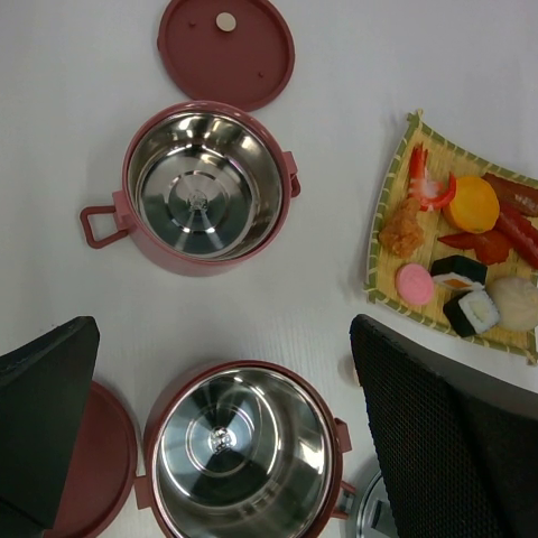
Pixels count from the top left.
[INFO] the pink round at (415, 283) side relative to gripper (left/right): right
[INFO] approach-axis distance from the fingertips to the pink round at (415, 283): 200 mm
